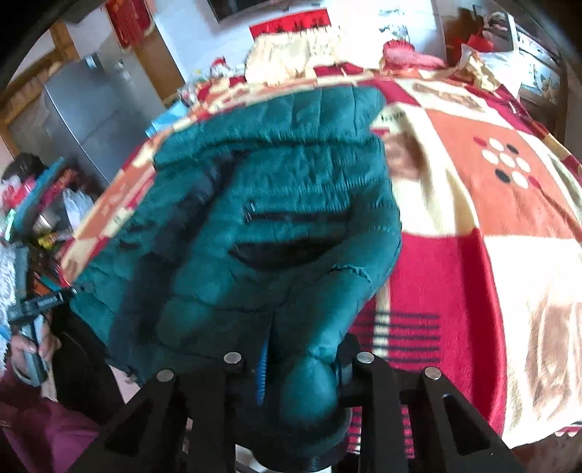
Tell me how much more distant the spot at x=401, y=123 is than the spot at x=195, y=248.
A) 9.9 cm
B) 14.7 cm
C) 6.6 cm

A

Report the depth value at the spot at x=261, y=243.
A) 32.0 cm
B) 13.4 cm
C) 49.4 cm
D) 20.7 cm

D

If I drew a straight line from the spot at x=195, y=248 to the spot at x=401, y=123, how long would it be?
A) 153.5 cm
B) 77.4 cm
C) 39.0 cm

C

